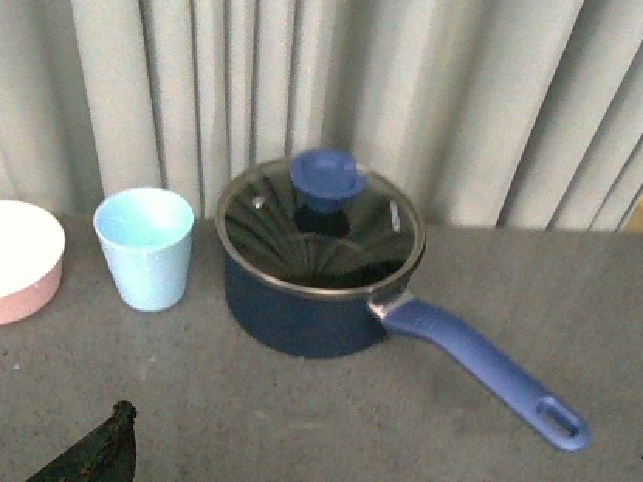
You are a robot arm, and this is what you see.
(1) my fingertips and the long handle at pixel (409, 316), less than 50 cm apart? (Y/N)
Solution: Y.
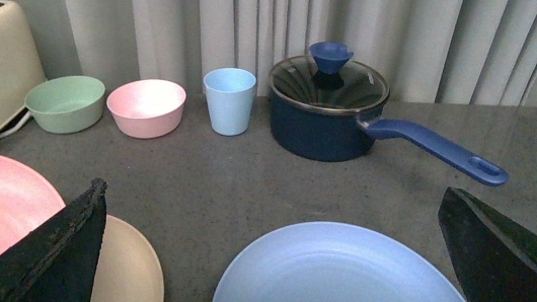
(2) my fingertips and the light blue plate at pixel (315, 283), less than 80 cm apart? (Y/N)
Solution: Y.
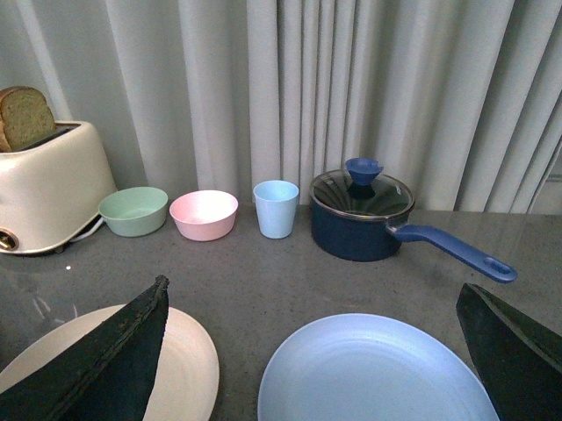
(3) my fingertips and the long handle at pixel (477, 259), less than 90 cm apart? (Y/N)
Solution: Y.
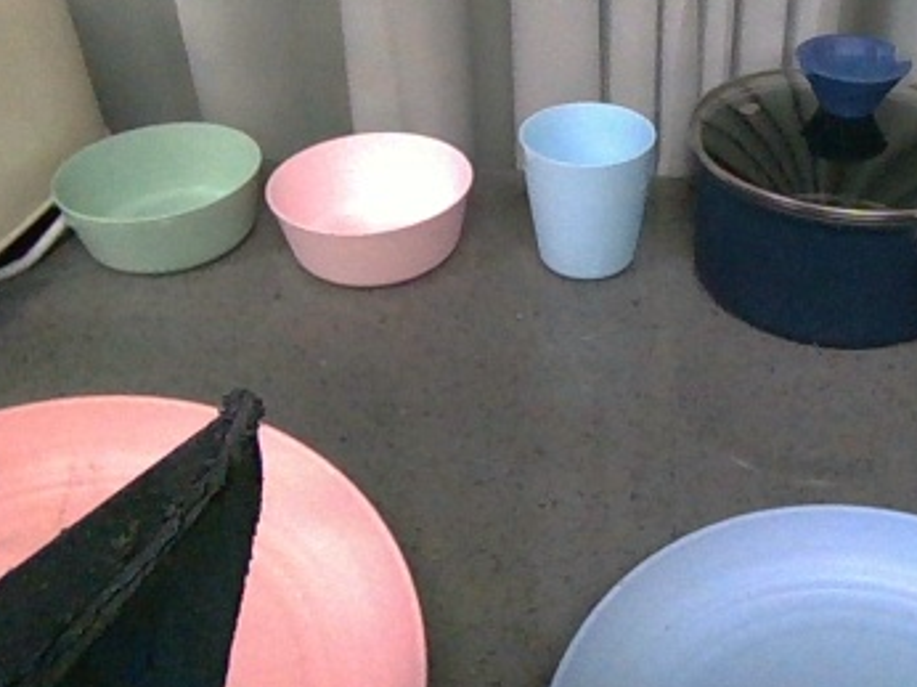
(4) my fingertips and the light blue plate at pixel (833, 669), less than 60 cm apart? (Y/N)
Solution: Y.
